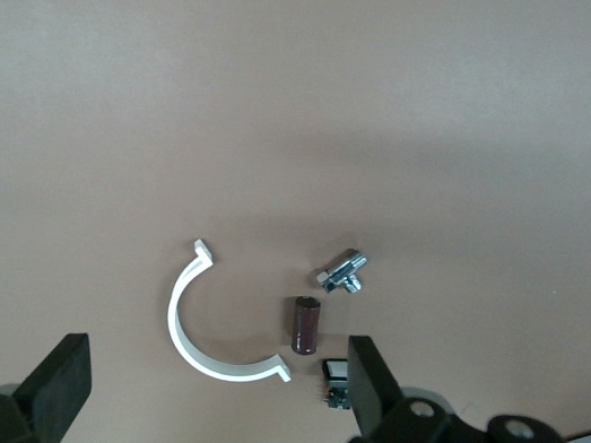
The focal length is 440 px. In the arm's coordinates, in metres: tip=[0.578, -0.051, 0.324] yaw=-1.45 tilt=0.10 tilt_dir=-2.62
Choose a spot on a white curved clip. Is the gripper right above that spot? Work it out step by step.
White curved clip: pixel (183, 346)
Spot straight below the gripper: (225, 197)
Offset right in the image ≈ -0.053 m
Offset up in the image ≈ -0.172 m
Image right, in the arm's axes = (cos(yaw), sin(yaw)) = (cos(-1.45), sin(-1.45)) = (0.121, -0.993)
Image up, in the arm's axes = (-sin(yaw), cos(yaw)) = (0.993, 0.121)
Move = offset right × image right + offset up × image up = -0.053 × (0.121, -0.993) + (-0.172) × (0.993, 0.121) = (-0.177, 0.032) m
Target = tip + move = (0.578, -0.051) + (-0.177, 0.032) = (0.401, -0.019) m
Length of the move = √((-0.177)² + 0.032²) = 0.180 m
Lined up (within 0.02 m)? 0.180 ≥ 0.02, so no
